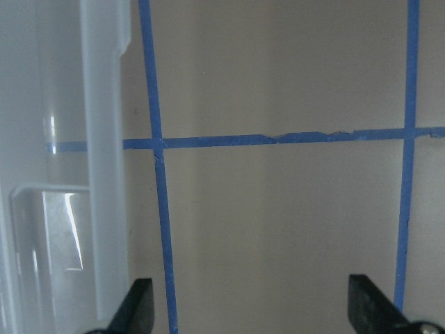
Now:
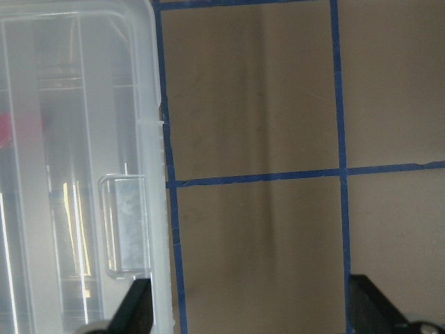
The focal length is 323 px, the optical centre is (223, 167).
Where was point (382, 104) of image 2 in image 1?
[213, 43]
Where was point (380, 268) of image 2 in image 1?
[214, 274]
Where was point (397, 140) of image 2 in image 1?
[235, 99]
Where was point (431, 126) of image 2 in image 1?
[288, 80]
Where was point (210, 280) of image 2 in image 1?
out of view
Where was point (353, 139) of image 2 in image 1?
[171, 96]
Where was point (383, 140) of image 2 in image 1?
[215, 100]
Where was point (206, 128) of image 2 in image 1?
out of view
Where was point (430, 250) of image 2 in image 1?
[283, 255]
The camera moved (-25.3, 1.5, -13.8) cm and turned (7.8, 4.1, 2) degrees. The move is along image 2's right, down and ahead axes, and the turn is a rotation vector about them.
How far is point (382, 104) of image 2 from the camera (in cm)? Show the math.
Same point in image 1: (213, 43)
Lens distortion: small
Corrected for the turn = (213, 43) rotated by (-7.8, -4.1, -2) degrees = (187, 92)
Disparity in x = 187 − 382 = -195 px
Pixels from centre = 187 − 223 = -36 px
Depth = (focal length × move right − pixels from centre × move ahead) ÷ disparity = (323 × (-25.3) − (-36) × (-13.8)) ÷ (-195) = (-8171.9 − 496.8) ÷ (-195) = -8668.7 ÷ (-195) = 44.5 cm
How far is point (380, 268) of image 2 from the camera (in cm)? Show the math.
Same point in image 1: (214, 274)
Lens distortion: small
Corrected for the turn = (214, 274) rotated by (-7.8, -4.1, -2) degrees = (194, 327)
Disparity in x = 194 − 380 = -186 px
Pixels from centre = 194 − 223 = -29 px
Depth = (focal length × move right − pixels from centre × move ahead) ÷ disparity = (323 × (-25.3) − (-29) × (-13.8)) ÷ (-186) = (-8171.9 − 400.2) ÷ (-186) = -8572.1 ÷ (-186) = 46.1 cm
